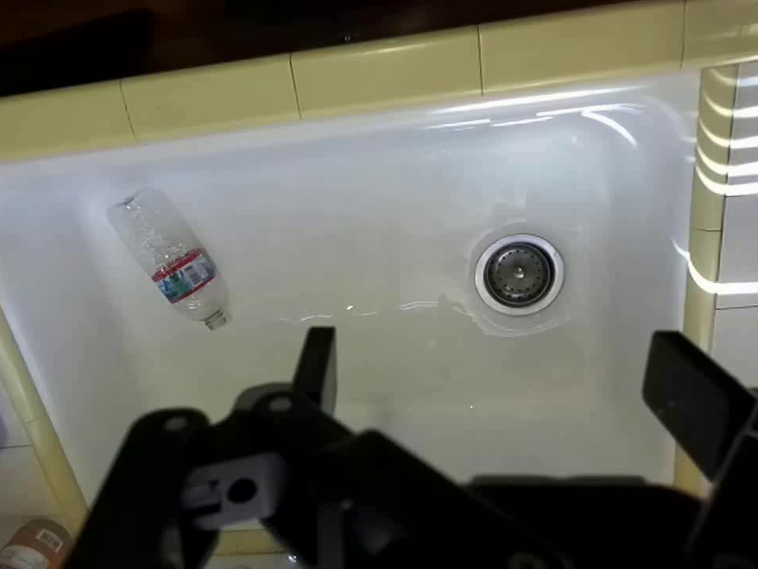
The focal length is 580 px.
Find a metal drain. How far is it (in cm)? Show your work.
Position in the image: (520, 265)
Endpoints: (474, 274), (562, 274)
Span in the image = 562 − 474 = 88 px
True span ≈ 10.7 cm
Distance = focal length × true span / span in the image = 580 × 10.7 / 88 = 70.5 cm
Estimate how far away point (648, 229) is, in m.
0.591
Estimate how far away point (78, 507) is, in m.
0.740
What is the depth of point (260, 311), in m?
0.758
